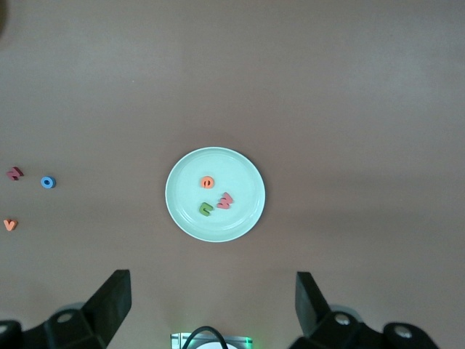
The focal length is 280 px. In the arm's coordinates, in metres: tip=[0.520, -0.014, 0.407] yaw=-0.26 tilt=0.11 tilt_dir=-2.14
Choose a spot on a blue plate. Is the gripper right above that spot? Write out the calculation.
Blue plate: pixel (236, 177)
Where the gripper would land: (233, 160)
Gap right in the picture ≈ 0.005 m
Gap up in the picture ≈ -0.036 m
Picture right, in the arm's axes = (cos(yaw), sin(yaw)) = (cos(-0.26), sin(-0.26)) = (0.966, -0.257)
Picture up, in the arm's axes = (-sin(yaw), cos(yaw)) = (0.257, 0.966)
Move = gap right * picture right + gap up * picture up = 0.005 * (0.966, -0.257) + (-0.036) * (0.257, 0.966) = (-0.004, -0.036) m
New position = tip + move = (0.520, -0.014) + (-0.004, -0.036) = (0.516, -0.050) m
Distance to move = sqrt((-0.004)^2 + (-0.036)^2) = 0.036 m
Lined up (within 0.02 m)? 0.036 >= 0.02, so no
